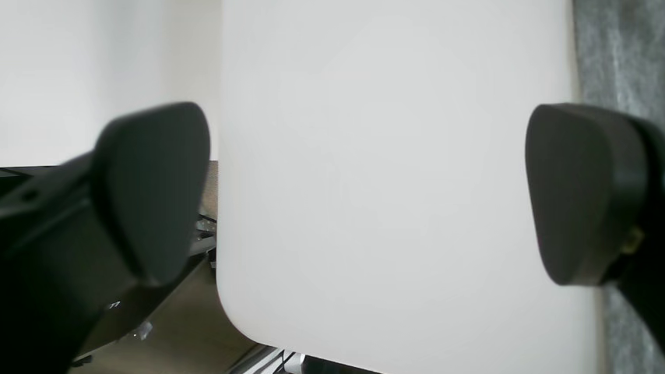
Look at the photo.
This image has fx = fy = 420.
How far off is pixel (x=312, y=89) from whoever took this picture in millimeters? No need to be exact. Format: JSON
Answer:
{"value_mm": 318}
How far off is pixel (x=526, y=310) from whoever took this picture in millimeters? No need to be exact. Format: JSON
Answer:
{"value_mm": 254}
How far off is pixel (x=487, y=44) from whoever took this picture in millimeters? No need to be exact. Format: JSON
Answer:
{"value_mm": 254}
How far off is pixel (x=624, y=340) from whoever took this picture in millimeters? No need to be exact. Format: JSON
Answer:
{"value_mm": 224}
